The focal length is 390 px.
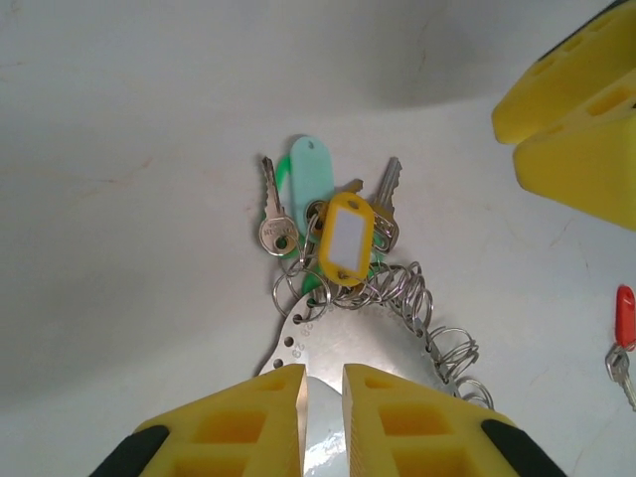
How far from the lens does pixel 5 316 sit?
12.0cm

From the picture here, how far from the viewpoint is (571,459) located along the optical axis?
0.242 m

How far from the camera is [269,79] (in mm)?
175

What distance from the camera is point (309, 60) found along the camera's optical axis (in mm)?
186

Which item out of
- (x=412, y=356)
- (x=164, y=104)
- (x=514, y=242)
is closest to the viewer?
(x=164, y=104)

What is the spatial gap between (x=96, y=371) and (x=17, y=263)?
0.141 ft

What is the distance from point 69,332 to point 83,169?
2.19 inches

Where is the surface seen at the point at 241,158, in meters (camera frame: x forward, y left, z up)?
(0.164, 0.032, 0.033)

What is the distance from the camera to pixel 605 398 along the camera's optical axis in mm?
268

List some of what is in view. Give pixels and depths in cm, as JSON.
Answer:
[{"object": "yellow tag", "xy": [343, 237], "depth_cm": 16.6}]

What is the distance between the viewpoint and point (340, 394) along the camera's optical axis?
17.2cm

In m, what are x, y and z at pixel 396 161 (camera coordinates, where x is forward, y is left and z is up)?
(0.204, -0.040, 0.040)

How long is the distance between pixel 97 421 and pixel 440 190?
18.8cm

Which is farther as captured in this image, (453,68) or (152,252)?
(453,68)

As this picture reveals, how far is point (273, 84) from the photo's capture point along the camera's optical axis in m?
0.175

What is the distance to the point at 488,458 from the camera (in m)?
0.055

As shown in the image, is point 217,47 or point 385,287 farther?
point 385,287

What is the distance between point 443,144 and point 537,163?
0.365 ft
